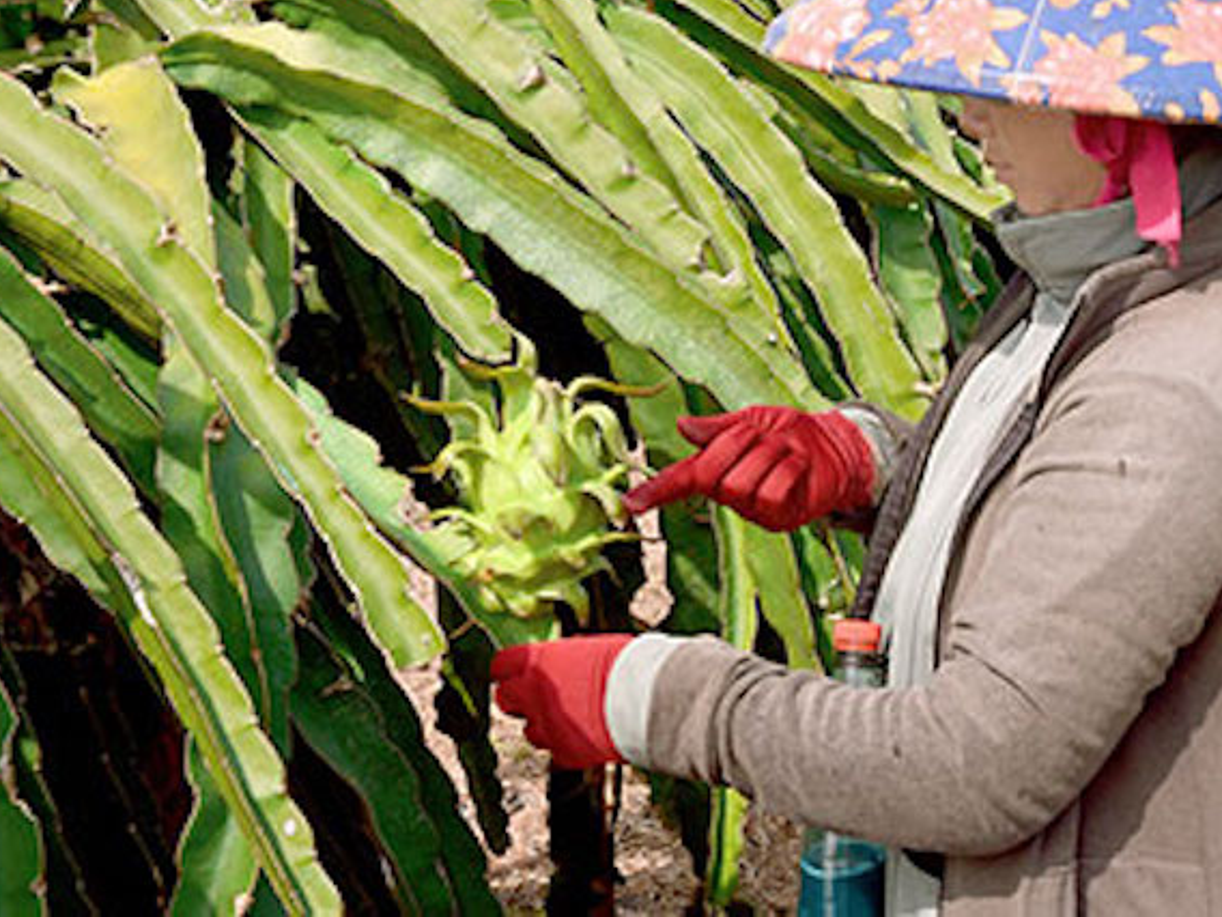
How far away from the viewer does the unripe dragon fruit @ (532, 491) sit? Measure in feet. Reply in plain English.

The unripe dragon fruit @ (532, 491) has a depth from the camera of 6.5 ft.

does the spot at (1087, 547) exceed 10 ft in distance from the camera
Write 1 for yes and 0 for no.

0

Find the real distance, not the image one, between the unripe dragon fruit @ (532, 491) and the red glove @ (769, 466). Measure in feet. Reply in plain English.

The distance separating the unripe dragon fruit @ (532, 491) and the red glove @ (769, 466) is roughly 0.8 ft.

Please estimate how far the spot at (1087, 547) lies from the spot at (1072, 696). Measure in feet. Reply in plain English.

The 3D distance between the spot at (1087, 547) and the spot at (1072, 696) comes to 0.3 ft.

